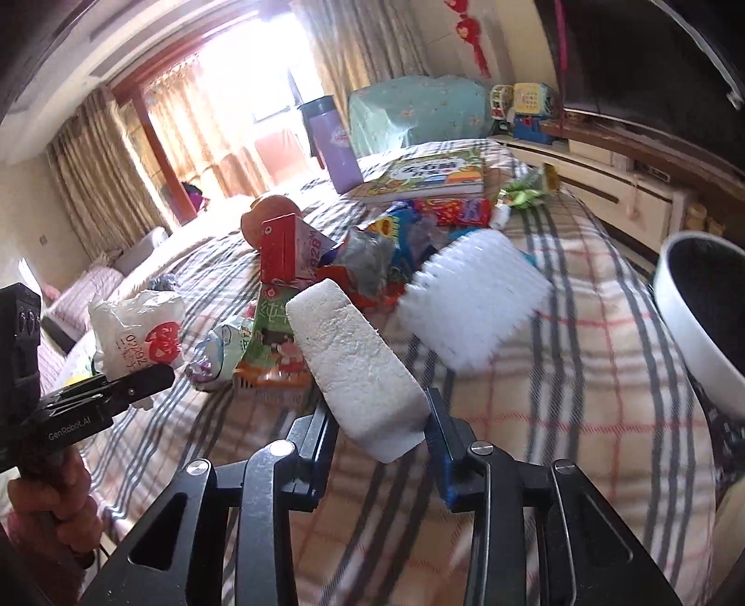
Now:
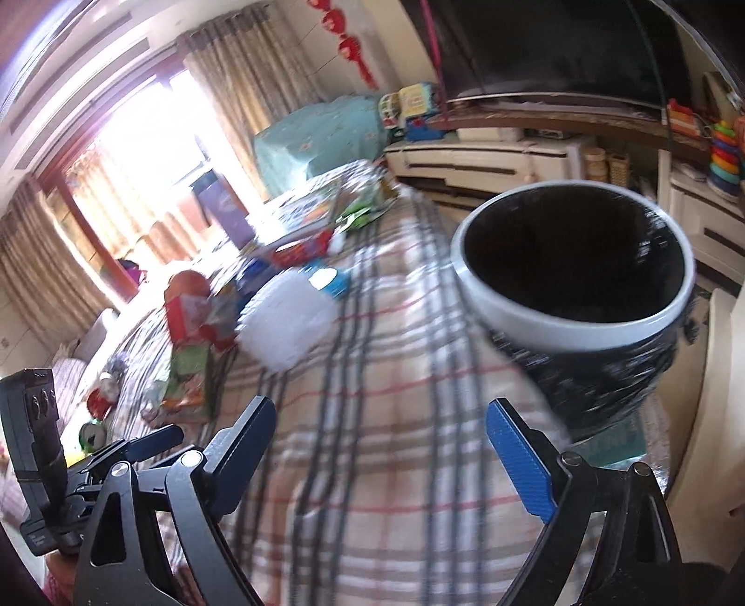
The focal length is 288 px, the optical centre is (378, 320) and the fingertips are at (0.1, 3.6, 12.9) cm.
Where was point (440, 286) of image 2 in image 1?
[650, 314]
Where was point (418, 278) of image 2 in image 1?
[618, 294]
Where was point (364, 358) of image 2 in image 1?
[581, 381]
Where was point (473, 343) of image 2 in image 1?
[690, 392]
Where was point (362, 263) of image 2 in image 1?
[545, 252]
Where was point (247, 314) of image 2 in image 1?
[434, 272]
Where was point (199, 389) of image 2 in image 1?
[300, 361]
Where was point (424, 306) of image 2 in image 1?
[639, 332]
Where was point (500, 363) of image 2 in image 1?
[704, 419]
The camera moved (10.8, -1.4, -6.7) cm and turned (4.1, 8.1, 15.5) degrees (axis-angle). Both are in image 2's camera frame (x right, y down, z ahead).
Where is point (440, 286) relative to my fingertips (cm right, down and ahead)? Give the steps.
Same point in image 1: (650, 314)
Lens distortion: too large to triangulate
Depth by eye ≈ 21.8 cm
Right of the camera = (x − centre x) × depth / focal length = (440 − 378) × 21.8 / 288 = 4.7 cm
Down from the camera = (y − centre y) × depth / focal length = (286 − 320) × 21.8 / 288 = -2.6 cm
From the fingertips = (right, down, depth) − fingertips = (4.7, -2.6, 21.8) − (0.1, 3.6, 12.9) = (4.6, -6.2, 8.9) cm
Would the fingertips close on that exact spot? no
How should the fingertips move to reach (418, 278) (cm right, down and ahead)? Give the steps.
Same point in image 1: (618, 294)
Lens distortion: too large to triangulate
Depth by eye ≈ 24.5 cm
Right of the camera = (x − centre x) × depth / focal length = (418 − 378) × 24.5 / 288 = 3.4 cm
Down from the camera = (y − centre y) × depth / focal length = (278 − 320) × 24.5 / 288 = -3.6 cm
From the fingertips = (right, down, depth) − fingertips = (3.4, -3.6, 24.5) − (0.1, 3.6, 12.9) = (3.3, -7.2, 11.6) cm
Would the fingertips close on that exact spot? no
